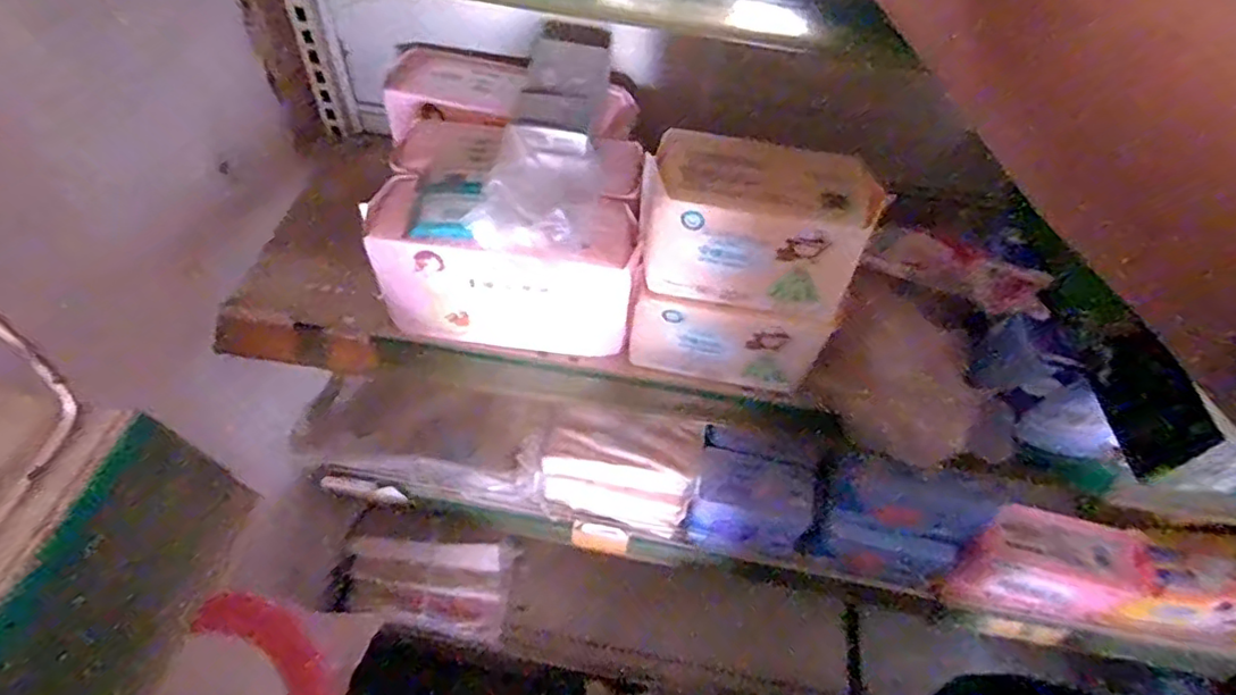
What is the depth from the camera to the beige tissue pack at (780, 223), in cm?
55.2
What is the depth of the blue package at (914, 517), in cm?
90.6
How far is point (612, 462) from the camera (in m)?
0.877
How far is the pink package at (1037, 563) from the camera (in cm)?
90.5
